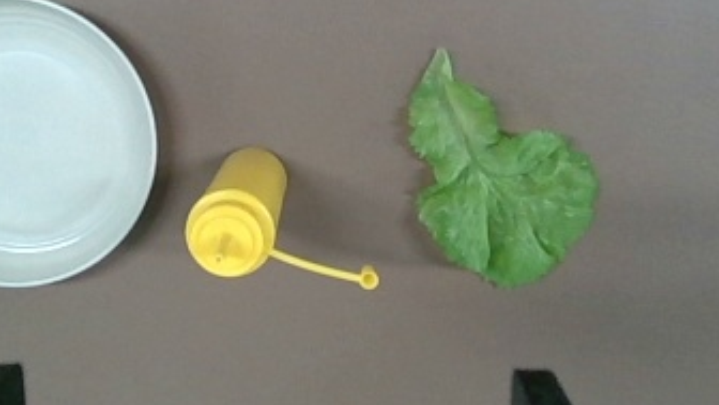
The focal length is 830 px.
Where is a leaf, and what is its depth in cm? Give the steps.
Position in the image: (508, 202)
Edge pixels: (410, 128), (569, 244)
Span in pixels = √((569 − 410)² + (244 − 128)²) = 197 px
Real span ≈ 13.6 cm
Depth = focal length × real span / span in pixels = 830 × 13.6 / 197 = 57.3 cm
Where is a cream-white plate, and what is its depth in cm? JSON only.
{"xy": [9, 148], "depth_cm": 57.1}
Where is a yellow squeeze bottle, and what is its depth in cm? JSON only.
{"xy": [232, 221], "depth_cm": 42.3}
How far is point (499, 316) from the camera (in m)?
0.594
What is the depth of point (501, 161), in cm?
55.6
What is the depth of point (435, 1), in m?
0.566
